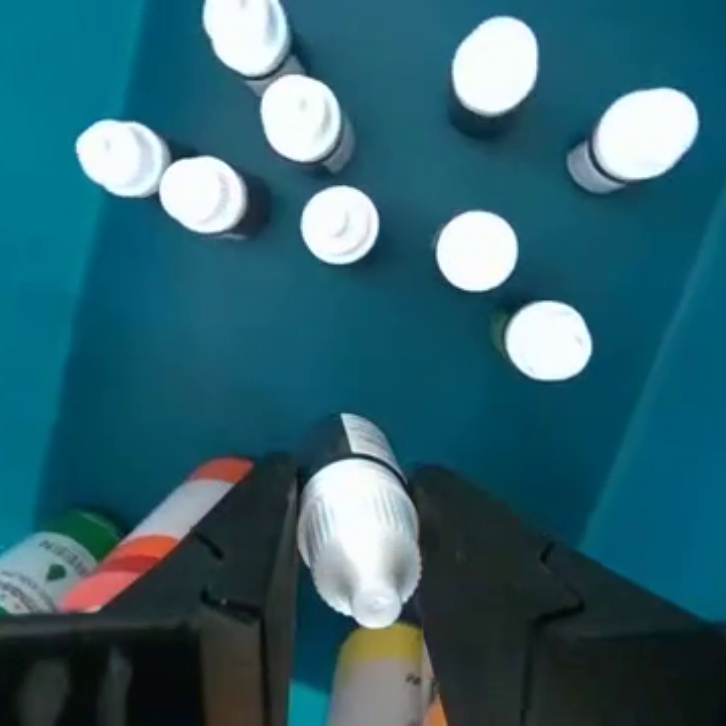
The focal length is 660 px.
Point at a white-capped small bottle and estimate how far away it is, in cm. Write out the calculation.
Pixel: (642, 140)
Edges: (605, 113), (665, 173)
Size in pixels = √((665 − 605)² + (173 − 113)²) = 85 px
True size ≈ 1.8 cm
Depth = focal length × true size ÷ size in pixels = 660 × 1.8 ÷ 85 = 14.0 cm
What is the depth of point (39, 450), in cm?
21.2
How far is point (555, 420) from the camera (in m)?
0.183
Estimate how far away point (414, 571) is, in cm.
8.6
